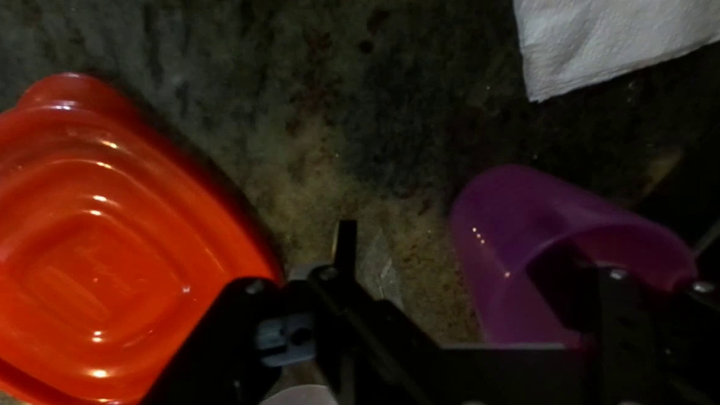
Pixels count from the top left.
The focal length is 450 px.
the spot at pixel x=397, y=249 depth from viewpoint	23.3 cm
viewer distance to the spot at pixel x=21, y=107	17.4 cm
the spot at pixel x=21, y=107 distance from the cup located at x=504, y=224	19.2 cm
the spot at pixel x=97, y=181 to the spot at pixel x=312, y=37 dist	11.1 cm
range the spot at pixel x=547, y=79 to the spot at pixel x=482, y=126	3.4 cm
the cup located at x=504, y=224 depth (from camera)	17.3 cm
